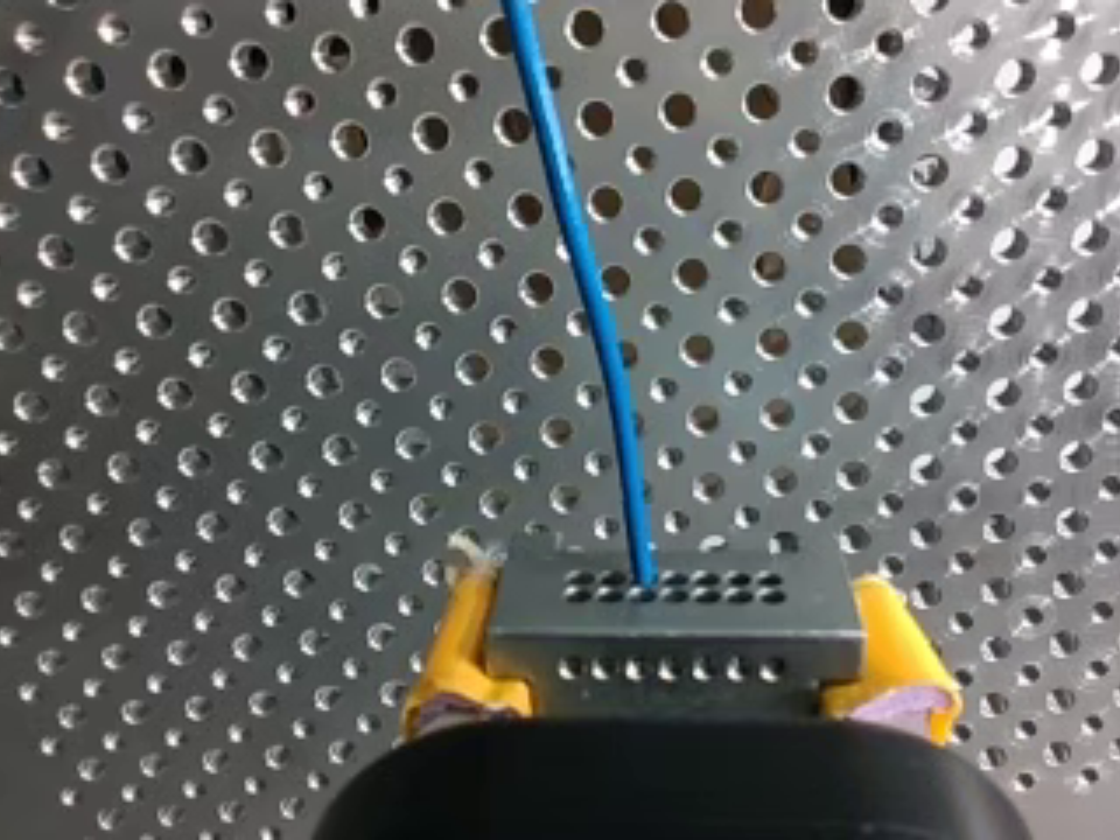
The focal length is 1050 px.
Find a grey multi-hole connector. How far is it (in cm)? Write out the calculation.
Location: (722, 642)
Edge pixels: (491, 629), (862, 641)
Span in the image = √((862 − 491)² + (641 − 629)²) = 371 px
True span ≈ 4.4 cm
Depth = focal length × true span ÷ span in the image = 1050 × 4.4 ÷ 371 = 12.5 cm
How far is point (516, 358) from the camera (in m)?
0.28
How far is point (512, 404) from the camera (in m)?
0.29
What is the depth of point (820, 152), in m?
0.26
